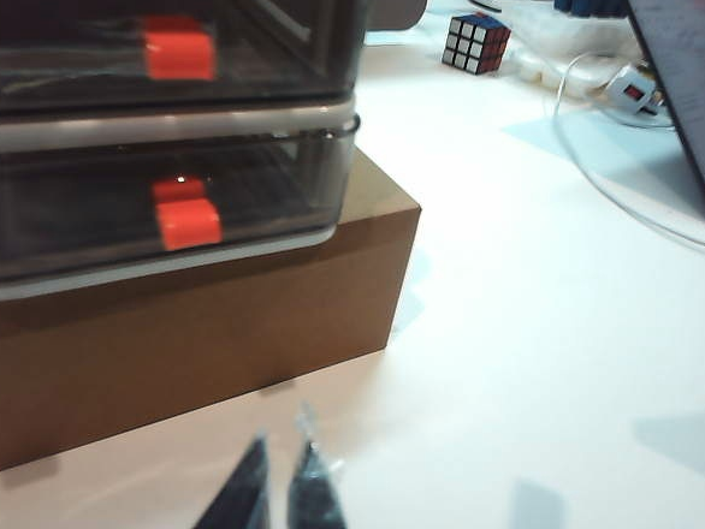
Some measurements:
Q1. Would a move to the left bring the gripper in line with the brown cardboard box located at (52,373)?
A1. Yes.

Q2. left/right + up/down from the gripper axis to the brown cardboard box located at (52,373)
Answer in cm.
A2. You'd move 10.2cm to the left and 6.8cm down.

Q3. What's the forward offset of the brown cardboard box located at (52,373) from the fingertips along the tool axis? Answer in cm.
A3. Close to 9.5cm.

